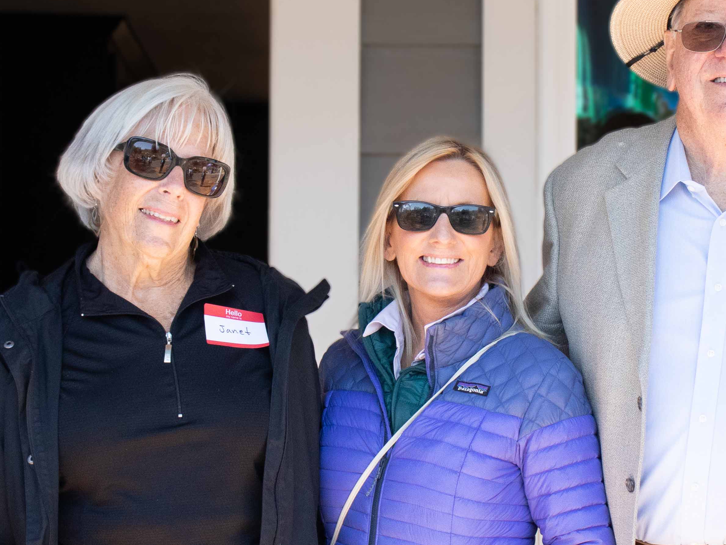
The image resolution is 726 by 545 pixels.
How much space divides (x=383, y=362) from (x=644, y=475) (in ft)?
1.59

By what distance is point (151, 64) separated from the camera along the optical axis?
8731mm

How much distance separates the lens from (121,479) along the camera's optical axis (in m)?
2.05

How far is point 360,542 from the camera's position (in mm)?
2121

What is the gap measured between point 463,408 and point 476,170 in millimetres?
432

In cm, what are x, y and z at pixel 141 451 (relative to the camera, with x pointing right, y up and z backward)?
(-34, -27, -205)

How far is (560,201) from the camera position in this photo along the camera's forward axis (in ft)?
8.43

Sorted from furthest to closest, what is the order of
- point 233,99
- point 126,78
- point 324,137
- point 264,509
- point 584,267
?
point 233,99
point 126,78
point 324,137
point 584,267
point 264,509

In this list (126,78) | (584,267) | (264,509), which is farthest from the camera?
(126,78)

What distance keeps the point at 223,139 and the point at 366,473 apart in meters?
0.62

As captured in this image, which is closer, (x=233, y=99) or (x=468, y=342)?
(x=468, y=342)

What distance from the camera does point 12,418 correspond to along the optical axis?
205 centimetres

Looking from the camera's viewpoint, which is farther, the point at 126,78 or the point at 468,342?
the point at 126,78

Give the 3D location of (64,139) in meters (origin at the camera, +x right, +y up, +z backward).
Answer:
(-1.65, 0.74, -7.54)

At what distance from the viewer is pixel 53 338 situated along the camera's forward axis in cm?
211

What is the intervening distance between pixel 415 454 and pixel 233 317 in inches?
14.6

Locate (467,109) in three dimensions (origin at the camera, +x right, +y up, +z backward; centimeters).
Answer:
(26, 41, -336)

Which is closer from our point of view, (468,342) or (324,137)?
(468,342)

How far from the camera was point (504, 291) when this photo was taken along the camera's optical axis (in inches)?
91.0

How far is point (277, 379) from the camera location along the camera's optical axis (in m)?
2.11

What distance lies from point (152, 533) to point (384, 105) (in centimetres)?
161

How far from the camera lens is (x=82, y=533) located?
2.05 metres

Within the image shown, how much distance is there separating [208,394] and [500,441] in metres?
0.47
